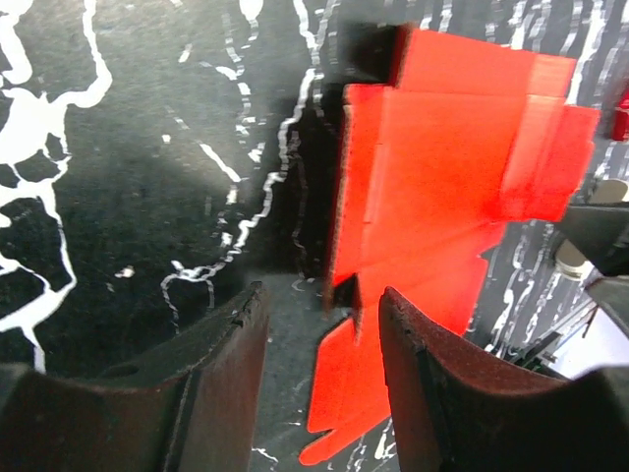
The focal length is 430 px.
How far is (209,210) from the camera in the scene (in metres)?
0.132

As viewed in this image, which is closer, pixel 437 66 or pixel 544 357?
pixel 437 66

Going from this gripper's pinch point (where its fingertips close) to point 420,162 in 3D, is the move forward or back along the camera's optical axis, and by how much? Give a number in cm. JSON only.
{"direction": "forward", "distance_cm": 4.4}

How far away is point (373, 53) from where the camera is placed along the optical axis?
0.151 meters

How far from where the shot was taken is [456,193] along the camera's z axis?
22.6 cm

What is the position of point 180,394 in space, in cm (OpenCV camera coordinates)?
(-1.9, 2.3, 6.2)

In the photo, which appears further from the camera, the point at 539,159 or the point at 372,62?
the point at 539,159

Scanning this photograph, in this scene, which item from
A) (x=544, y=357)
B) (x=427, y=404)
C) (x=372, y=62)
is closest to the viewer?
(x=427, y=404)

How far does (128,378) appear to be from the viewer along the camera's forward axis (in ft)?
0.225

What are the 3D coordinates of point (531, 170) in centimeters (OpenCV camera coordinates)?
(13.4, -4.0, 25.6)

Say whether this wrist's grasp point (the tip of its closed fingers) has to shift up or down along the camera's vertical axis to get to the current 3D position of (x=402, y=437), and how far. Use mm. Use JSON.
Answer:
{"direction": "down", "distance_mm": 28}

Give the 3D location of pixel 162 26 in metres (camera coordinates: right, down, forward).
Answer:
(-0.036, -0.050, 0.103)

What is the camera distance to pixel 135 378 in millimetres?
68

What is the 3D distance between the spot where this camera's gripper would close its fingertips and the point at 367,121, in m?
0.064

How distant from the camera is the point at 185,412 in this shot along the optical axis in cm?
6.3

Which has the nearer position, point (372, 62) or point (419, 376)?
point (419, 376)

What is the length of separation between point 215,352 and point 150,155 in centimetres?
5.8

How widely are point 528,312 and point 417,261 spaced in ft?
0.882

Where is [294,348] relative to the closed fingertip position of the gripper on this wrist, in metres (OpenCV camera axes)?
(-0.011, 0.030, 0.038)

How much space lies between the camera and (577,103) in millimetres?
299

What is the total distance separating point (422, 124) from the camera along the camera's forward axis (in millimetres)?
183

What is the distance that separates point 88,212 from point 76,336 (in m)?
0.037

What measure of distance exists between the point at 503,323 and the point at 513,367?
343mm

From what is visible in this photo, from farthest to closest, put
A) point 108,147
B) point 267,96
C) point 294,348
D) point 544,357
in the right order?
point 544,357 → point 294,348 → point 267,96 → point 108,147

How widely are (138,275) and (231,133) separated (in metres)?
0.050

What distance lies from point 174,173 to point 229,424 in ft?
0.222

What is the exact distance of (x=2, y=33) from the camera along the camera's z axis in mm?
85
